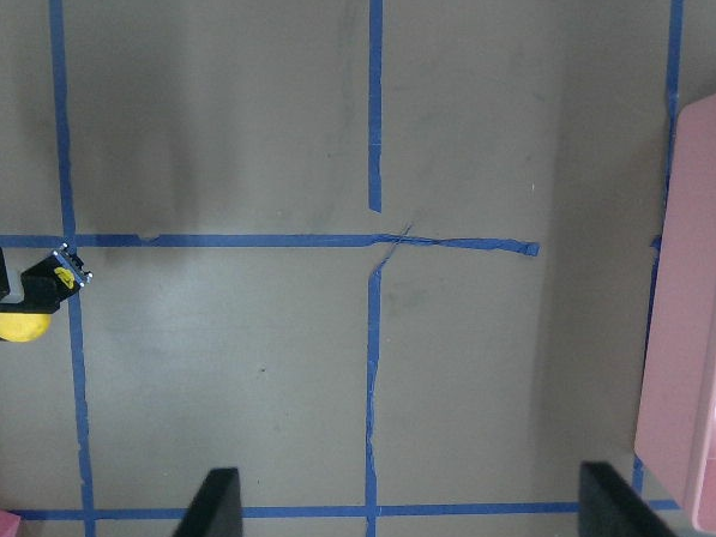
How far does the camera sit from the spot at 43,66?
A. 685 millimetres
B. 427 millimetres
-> B
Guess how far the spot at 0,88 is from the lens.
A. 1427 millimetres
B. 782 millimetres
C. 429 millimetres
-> C
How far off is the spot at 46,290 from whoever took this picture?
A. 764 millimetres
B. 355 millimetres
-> B
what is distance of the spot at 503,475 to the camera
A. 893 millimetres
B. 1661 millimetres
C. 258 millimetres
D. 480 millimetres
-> D
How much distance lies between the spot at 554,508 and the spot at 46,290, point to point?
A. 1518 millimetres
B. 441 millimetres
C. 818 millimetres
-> B
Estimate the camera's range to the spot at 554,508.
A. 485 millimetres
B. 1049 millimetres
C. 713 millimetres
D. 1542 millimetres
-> A
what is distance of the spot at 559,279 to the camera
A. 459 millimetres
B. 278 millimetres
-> A
